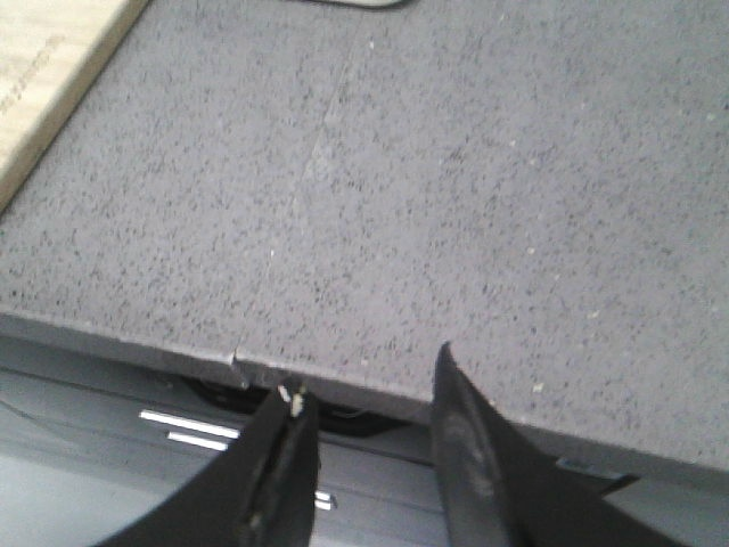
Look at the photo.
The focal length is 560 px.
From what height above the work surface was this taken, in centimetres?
It's 24.9 centimetres up.
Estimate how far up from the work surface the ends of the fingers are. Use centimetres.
The tips are 13.3 centimetres up.
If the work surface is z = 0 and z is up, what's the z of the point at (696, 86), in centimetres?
Its height is 0.0 centimetres.
